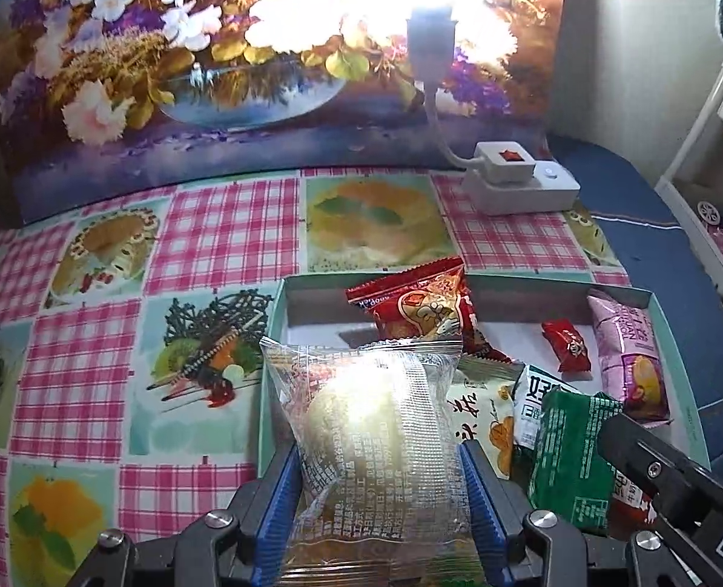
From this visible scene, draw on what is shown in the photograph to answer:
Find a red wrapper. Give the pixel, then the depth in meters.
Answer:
[427, 313], 0.197 meters

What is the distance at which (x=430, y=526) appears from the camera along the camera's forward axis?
0.094 metres

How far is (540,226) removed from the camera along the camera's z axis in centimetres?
31.9

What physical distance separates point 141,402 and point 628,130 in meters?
0.664

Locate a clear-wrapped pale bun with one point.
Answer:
[372,440]

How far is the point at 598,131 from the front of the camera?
0.432m

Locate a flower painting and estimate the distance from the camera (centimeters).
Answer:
(197, 59), 26.0 centimeters

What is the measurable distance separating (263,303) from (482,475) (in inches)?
7.70

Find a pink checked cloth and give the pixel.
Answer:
(45, 374)

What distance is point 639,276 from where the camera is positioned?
0.291 m

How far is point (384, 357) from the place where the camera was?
0.134 m

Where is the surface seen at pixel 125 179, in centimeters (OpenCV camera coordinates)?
(-24.1, -12.8, 31.7)

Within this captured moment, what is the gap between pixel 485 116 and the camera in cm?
32.0

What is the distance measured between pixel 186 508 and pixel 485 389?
0.181m

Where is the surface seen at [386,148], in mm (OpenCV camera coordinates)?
(23, -140, 337)

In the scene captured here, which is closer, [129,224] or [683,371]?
[683,371]

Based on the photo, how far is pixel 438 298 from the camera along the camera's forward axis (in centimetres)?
19.8

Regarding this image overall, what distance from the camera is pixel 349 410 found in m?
0.112

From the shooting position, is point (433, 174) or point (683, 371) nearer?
point (683, 371)

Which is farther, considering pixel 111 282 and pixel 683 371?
pixel 111 282

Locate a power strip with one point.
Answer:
(518, 186)

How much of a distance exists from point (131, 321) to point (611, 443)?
11.81 inches
